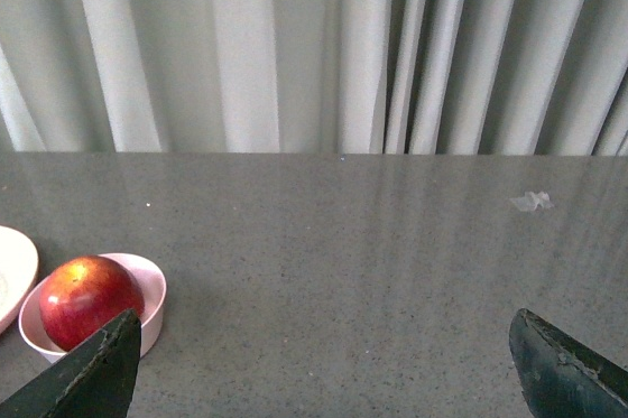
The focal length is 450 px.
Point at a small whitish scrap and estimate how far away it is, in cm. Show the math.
Pixel: (526, 204)
Opposite edges: (510, 201), (550, 201)
Size in pixels = 550 - 510 = 40 px
Physical size ≈ 5.2 cm
Distance from the camera = focal length * physical size / size in pixels = 450 * 5.2 / 40 = 58.5 cm
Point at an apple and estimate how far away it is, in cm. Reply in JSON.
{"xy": [90, 289], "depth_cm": 34.1}
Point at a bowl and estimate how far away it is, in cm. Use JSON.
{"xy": [149, 277], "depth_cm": 41.5}
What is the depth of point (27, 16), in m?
0.61
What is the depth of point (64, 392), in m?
0.07
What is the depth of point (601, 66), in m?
0.61
